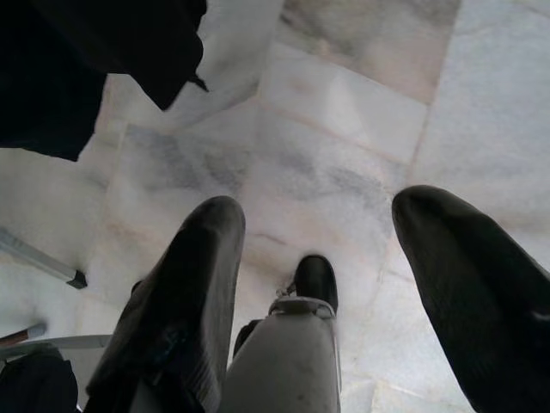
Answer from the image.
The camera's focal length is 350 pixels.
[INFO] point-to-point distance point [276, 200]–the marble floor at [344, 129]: 6.9 inches
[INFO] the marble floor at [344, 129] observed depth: 24.4 inches
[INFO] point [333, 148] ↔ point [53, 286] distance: 24.1 inches
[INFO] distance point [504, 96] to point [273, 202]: 17.2 inches
